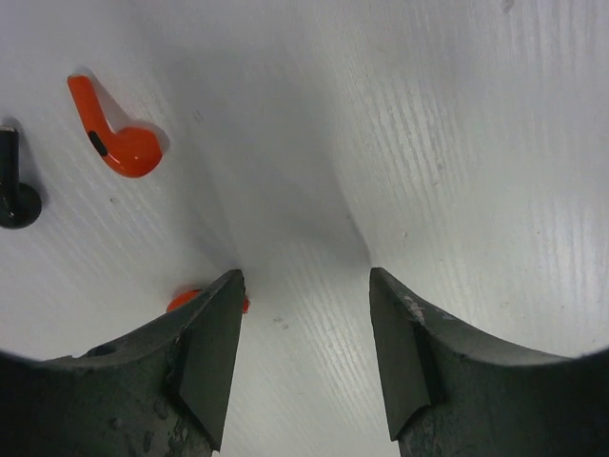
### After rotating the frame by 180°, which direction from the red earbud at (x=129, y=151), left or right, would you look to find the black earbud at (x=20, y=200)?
right

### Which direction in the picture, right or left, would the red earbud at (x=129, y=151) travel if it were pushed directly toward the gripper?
right

